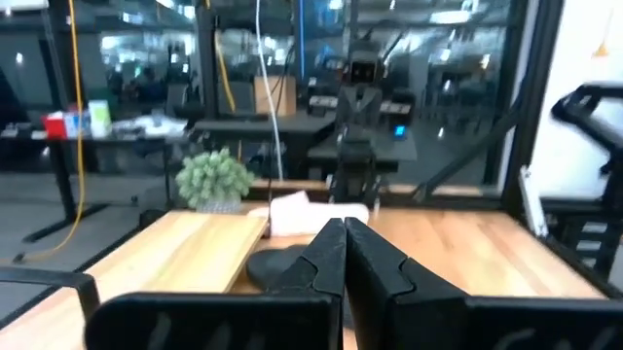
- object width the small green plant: 0.140 m.
